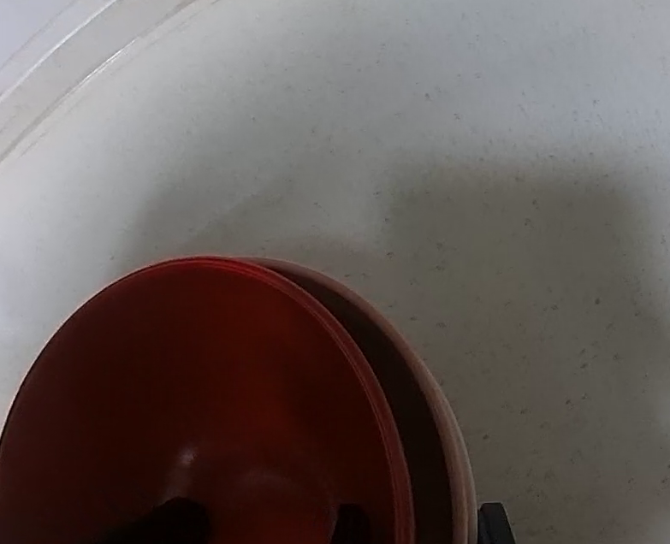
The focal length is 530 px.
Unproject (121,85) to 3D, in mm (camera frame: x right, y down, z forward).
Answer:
(-156, -139, 345)

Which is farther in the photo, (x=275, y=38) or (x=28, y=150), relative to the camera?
(x=28, y=150)

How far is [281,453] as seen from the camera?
14.3 cm

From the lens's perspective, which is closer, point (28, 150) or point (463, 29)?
point (463, 29)

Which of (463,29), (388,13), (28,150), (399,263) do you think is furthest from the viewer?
(28,150)

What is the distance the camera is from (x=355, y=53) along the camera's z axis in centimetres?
25.8

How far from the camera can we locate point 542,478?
0.14m

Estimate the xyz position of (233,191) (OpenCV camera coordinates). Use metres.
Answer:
(-0.047, -0.038, 0.240)

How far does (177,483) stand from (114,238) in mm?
156

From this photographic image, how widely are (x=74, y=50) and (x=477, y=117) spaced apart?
0.33 m

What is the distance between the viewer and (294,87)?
0.855 ft

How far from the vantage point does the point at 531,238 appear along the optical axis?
0.17m

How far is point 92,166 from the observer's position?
1.006ft

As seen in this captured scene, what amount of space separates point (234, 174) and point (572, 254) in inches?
6.11

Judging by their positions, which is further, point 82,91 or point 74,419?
point 82,91

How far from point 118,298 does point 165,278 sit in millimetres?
15

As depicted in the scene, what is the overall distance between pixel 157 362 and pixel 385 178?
0.379ft

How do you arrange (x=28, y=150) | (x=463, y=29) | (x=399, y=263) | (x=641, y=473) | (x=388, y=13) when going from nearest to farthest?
(x=641, y=473)
(x=399, y=263)
(x=463, y=29)
(x=388, y=13)
(x=28, y=150)

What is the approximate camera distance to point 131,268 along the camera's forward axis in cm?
24.5

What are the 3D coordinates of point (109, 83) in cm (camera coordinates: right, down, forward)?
(-17.2, -14.8, 35.7)

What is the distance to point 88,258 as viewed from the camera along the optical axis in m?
0.26

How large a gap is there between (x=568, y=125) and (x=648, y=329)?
3.58 inches

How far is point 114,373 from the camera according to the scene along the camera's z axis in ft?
0.46
